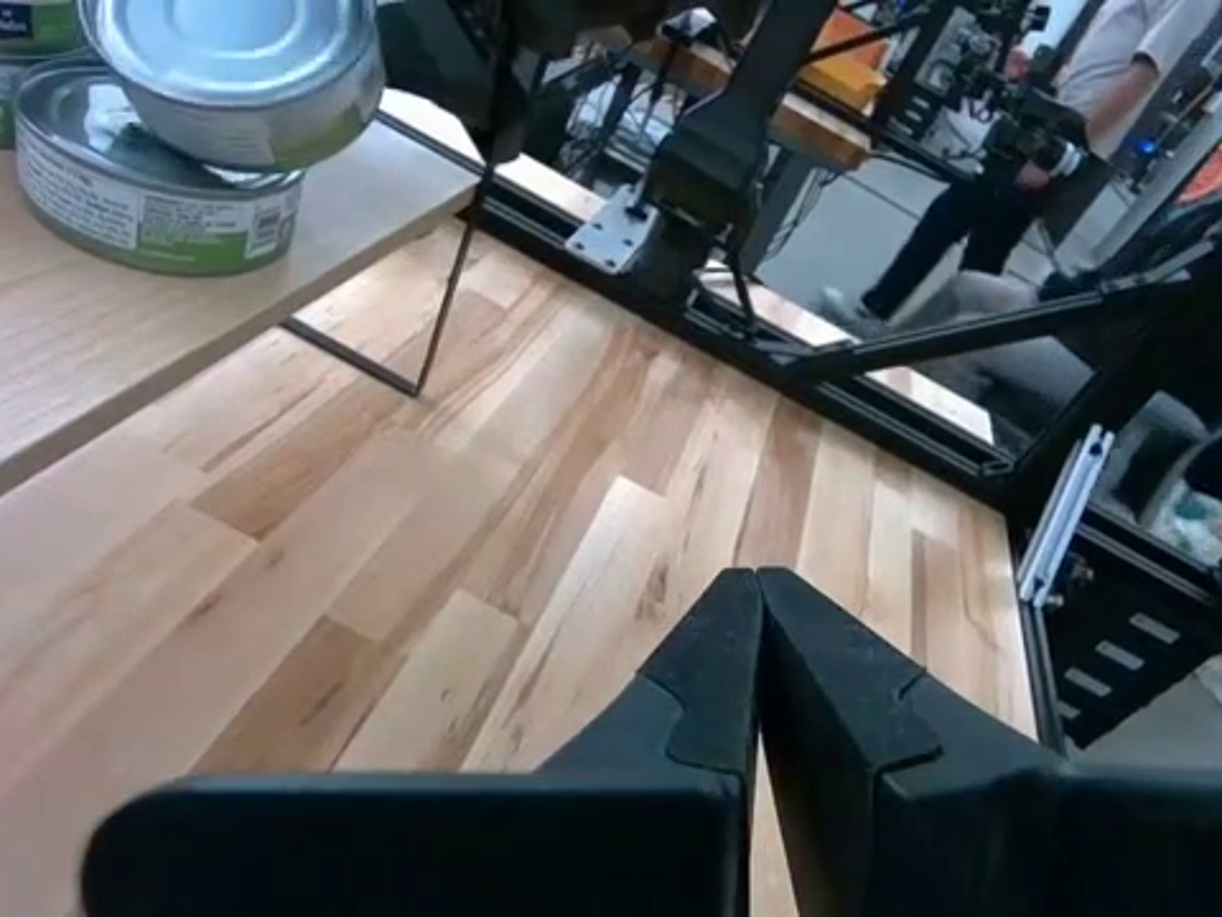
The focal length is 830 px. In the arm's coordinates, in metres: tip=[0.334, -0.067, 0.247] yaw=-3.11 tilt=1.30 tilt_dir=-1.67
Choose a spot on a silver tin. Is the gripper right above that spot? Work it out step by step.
Silver tin: pixel (255, 77)
Going straight down, the gripper lands: below the image
Offset right in the image ≈ -0.142 m
Offset up in the image ≈ 0.198 m
Image right, in the arm's axes = (cos(yaw), sin(yaw)) = (cos(-3.11), sin(-3.11)) = (-1.000, -0.032)
Image up, in the arm's axes = (-sin(yaw), cos(yaw)) = (0.032, -1.000)
Move = offset right × image right + offset up × image up = -0.142 × (-1.000, -0.032) + 0.198 × (0.032, -1.000) = (0.148, -0.193) m
New position = tip + move = (0.334, -0.067) + (0.148, -0.193) = (0.482, -0.260) m
Distance to move = √(0.148² + (-0.193)²) = 0.243 m
Lined up (within 0.02 m)? 0.243 ≥ 0.02, so no
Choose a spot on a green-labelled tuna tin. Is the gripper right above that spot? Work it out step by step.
Green-labelled tuna tin: pixel (169, 215)
Going straight down, the gripper lands: below the image
Offset right in the image ≈ -0.155 m
Offset up in the image ≈ 0.180 m
Image right, in the arm's axes = (cos(yaw), sin(yaw)) = (cos(-3.11), sin(-3.11)) = (-1.000, -0.032)
Image up, in the arm's axes = (-sin(yaw), cos(yaw)) = (0.032, -1.000)
Move = offset right × image right + offset up × image up = -0.155 × (-1.000, -0.032) + 0.180 × (0.032, -1.000) = (0.161, -0.175) m
New position = tip + move = (0.334, -0.067) + (0.161, -0.175) = (0.495, -0.242) m
Distance to move = √(0.161² + (-0.175)²) = 0.238 m
Lined up (within 0.02 m)? 0.238 ≥ 0.02, so no
